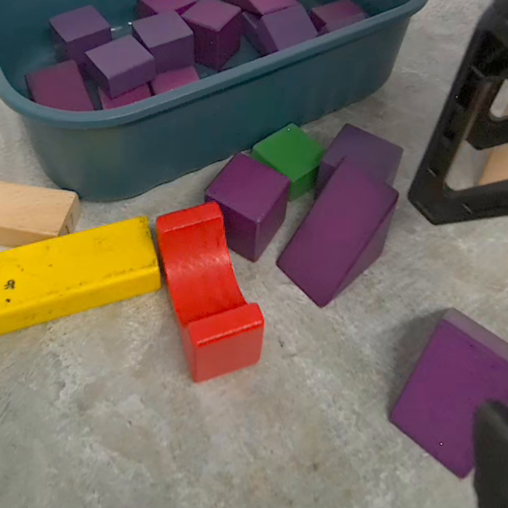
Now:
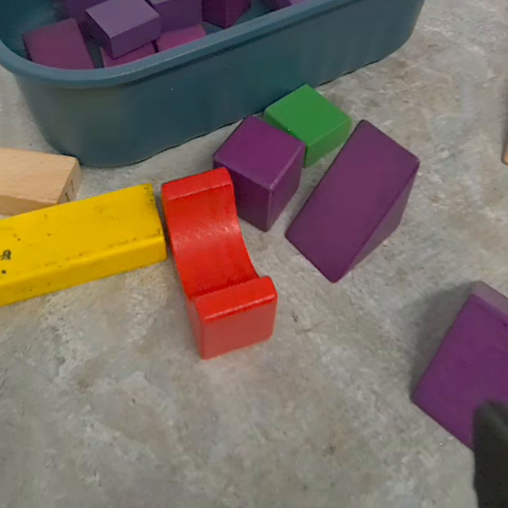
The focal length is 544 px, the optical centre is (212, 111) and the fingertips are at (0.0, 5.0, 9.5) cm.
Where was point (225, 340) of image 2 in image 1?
[216, 364]
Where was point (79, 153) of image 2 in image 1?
[79, 188]
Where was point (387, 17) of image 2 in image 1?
[367, 59]
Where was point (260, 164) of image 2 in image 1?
[248, 198]
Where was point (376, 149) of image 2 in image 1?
[358, 184]
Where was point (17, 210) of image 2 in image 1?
[20, 242]
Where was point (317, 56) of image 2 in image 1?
[302, 97]
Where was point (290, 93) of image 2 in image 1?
[277, 131]
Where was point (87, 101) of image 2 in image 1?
[87, 139]
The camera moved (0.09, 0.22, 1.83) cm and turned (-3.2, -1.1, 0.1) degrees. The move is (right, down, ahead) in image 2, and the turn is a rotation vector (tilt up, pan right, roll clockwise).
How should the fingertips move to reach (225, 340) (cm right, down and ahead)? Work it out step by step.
Same point in image 1: (216, 364)
Lens distortion: small, but non-square pixels can throw off triangulation
Depth by eye ~ 18.9 cm
Right of the camera ~ 0.5 cm
Down from the camera ~ 7.4 cm
Offset = (right, down, depth) - fingertips = (0.5, 7.4, 18.9) - (0.0, 5.0, 9.5) = (0.5, 2.4, 9.4) cm
Would the fingertips close on that exact spot? no
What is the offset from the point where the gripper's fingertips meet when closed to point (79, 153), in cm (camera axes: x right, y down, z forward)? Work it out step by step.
Same point in image 1: (79, 188)
Lens distortion: small, but non-square pixels can throw off triangulation
Depth by eye ~ 24.5 cm
Right of the camera = (x - centre x) * depth / focal length = (79 - 212) * 24.5 / 544 = -6.0 cm
Down from the camera = (y - centre y) * depth / focal length = (153 - 111) * 24.5 / 544 = 1.9 cm
Offset = (right, down, depth) - fingertips = (-6.0, 1.9, 24.5) - (0.0, 5.0, 9.5) = (-6.0, -3.1, 15.0) cm
Would the fingertips close on that exact spot? no
